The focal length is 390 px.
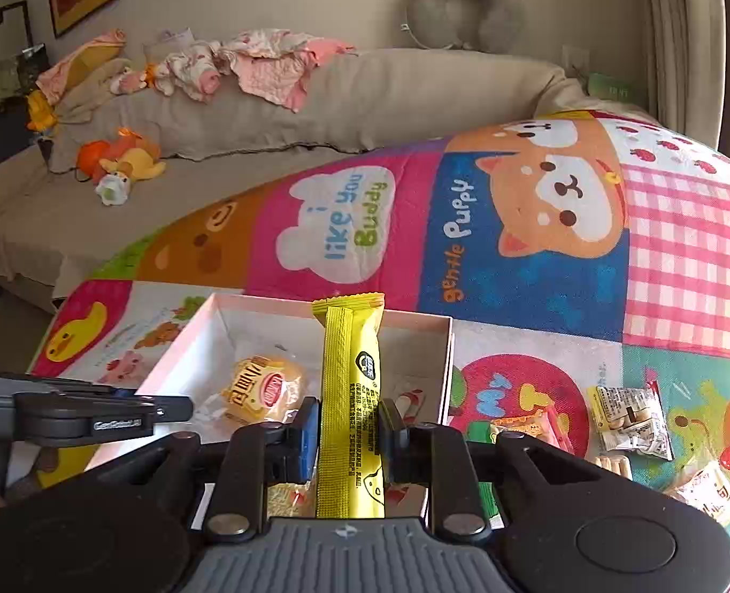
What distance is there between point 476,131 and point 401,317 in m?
0.315

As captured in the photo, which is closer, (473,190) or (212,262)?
(473,190)

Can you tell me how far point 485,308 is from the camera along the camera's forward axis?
0.355m

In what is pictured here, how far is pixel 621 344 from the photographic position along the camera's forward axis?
1.008ft

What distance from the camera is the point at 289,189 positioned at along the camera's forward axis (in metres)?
0.461

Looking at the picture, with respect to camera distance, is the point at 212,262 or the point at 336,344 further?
the point at 212,262

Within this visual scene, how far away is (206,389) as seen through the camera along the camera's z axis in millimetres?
297

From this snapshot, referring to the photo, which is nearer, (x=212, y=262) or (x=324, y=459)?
(x=324, y=459)

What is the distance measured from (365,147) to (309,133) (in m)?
0.170

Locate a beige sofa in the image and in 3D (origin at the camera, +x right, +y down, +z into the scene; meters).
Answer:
(341, 107), at (-0.058, -0.509, 0.991)

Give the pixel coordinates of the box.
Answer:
(442, 357)

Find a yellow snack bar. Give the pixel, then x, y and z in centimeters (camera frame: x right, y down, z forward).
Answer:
(352, 379), at (-0.4, 2.7, 13.0)

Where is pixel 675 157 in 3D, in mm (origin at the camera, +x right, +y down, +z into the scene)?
(353, -160, 332)

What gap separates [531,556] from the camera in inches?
1.79

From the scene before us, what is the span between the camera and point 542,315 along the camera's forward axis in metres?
0.337

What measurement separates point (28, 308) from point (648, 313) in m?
2.044

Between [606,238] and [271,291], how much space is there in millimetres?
349

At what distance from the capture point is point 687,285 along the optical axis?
0.289 m

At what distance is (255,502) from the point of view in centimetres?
6.0

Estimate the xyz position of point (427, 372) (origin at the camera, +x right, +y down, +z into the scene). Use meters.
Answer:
(0.047, 0.057, 0.296)
